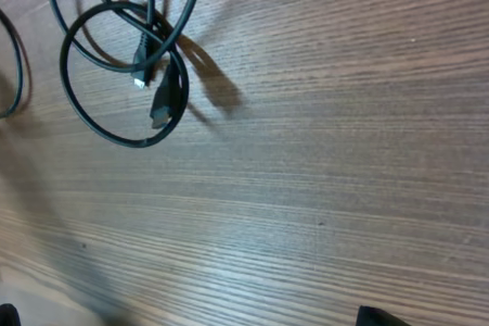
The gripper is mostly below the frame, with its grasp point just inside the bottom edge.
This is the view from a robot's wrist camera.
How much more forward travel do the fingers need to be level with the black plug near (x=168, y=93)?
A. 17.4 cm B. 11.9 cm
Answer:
A
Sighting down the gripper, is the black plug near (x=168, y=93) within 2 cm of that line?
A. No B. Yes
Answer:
A
